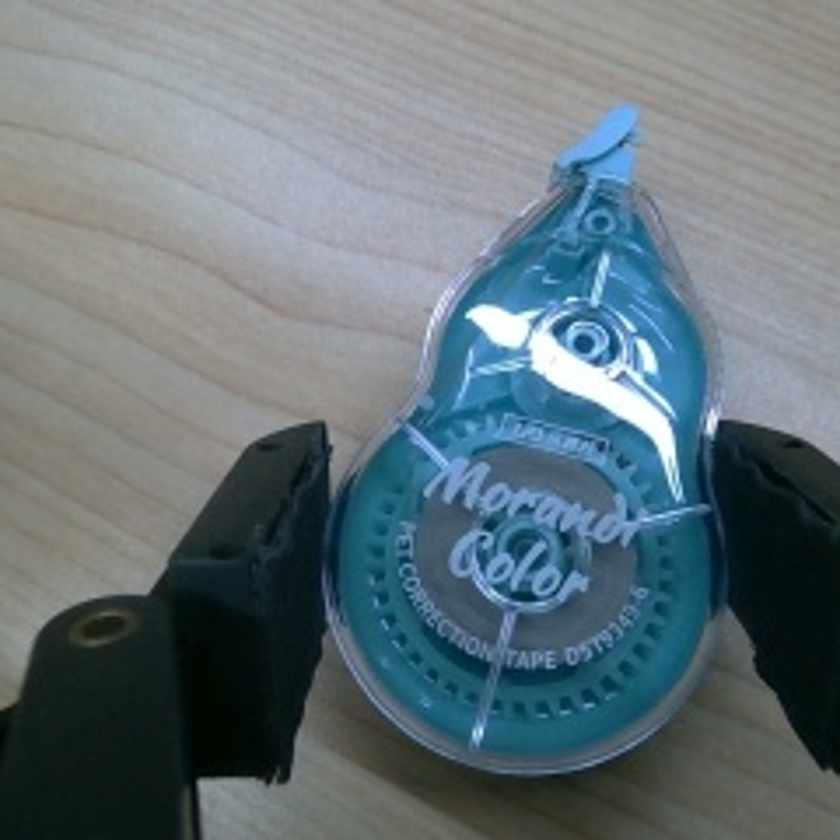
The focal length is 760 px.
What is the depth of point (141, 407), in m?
0.123
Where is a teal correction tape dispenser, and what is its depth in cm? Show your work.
Position in the image: (523, 568)
Endpoints: (513, 226), (531, 771)
Span in pixels = sqrt((531 - 513)^2 + (771 - 226)^2) = 545 px
Physical span: about 6.4 cm
Distance = focal length * physical span / span in pixels = 760 * 6.4 / 545 = 8.9 cm
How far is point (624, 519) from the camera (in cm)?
8.4
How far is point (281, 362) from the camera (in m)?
0.125
